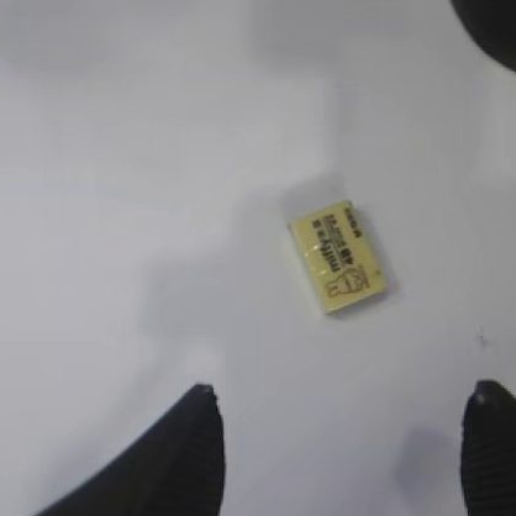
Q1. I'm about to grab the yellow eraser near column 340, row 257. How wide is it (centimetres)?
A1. 2.3 centimetres or so.

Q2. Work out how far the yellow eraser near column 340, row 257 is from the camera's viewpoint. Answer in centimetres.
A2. The yellow eraser near column 340, row 257 sits about 19.5 centimetres away.

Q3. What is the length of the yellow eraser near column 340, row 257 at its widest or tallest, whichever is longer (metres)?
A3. About 0.033 metres.

